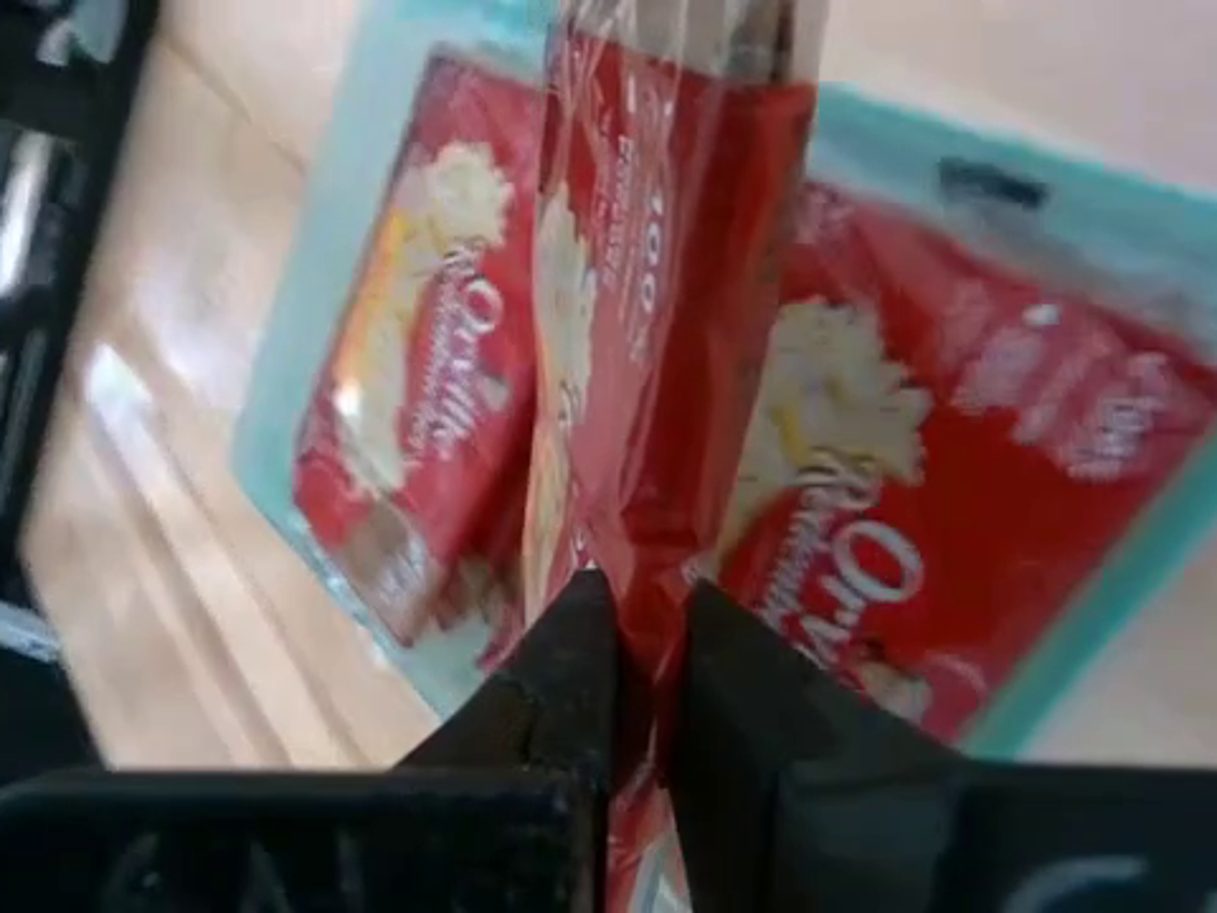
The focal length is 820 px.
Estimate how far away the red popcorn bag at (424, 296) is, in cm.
25.0
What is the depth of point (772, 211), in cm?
7.0
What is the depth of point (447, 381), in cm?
24.3
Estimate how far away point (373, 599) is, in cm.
25.2
